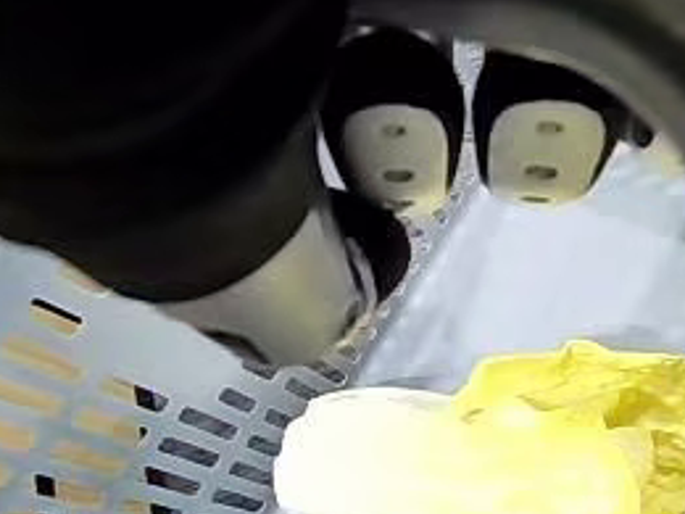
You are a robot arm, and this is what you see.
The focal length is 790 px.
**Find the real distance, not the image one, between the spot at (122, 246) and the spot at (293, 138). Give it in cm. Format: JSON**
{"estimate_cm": 1.9}

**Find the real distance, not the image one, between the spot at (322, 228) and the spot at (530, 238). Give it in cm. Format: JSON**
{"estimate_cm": 25.4}

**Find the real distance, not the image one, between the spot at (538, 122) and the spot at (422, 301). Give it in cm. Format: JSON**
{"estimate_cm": 25.6}

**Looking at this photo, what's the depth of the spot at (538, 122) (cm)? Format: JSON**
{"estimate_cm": 9.4}

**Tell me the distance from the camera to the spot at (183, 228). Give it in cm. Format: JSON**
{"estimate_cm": 7.5}

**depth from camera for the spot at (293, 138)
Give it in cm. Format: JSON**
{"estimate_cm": 7.3}

